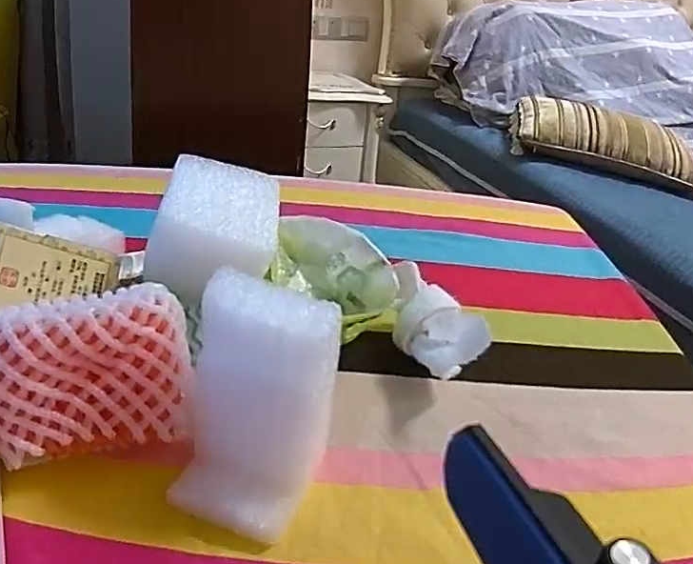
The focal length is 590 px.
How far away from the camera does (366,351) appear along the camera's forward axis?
35.2 centimetres

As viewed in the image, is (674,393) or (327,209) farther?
(327,209)

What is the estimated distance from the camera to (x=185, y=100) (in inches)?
32.95

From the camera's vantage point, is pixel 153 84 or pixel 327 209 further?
pixel 153 84

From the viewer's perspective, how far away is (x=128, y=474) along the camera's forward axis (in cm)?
24.0

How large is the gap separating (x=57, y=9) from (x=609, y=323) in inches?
69.68

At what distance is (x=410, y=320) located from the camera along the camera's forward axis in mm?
337

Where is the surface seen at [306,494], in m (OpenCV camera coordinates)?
(-0.014, 0.094, 0.248)

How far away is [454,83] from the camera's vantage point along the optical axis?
189.5 centimetres

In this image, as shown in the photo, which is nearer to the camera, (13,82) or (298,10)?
(298,10)

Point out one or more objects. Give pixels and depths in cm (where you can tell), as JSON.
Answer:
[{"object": "foam block", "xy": [262, 396], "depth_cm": 22.2}, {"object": "fruit net", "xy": [81, 382]}]

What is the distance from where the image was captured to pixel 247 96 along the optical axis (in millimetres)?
863

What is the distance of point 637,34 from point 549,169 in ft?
2.884

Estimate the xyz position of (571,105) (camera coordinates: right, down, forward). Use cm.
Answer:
(61.5, -44.9, 143.1)

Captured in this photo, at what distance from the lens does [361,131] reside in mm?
1848

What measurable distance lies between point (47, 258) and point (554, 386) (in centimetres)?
29.4

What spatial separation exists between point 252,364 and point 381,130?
1922 millimetres

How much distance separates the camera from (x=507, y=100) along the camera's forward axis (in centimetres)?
167.1
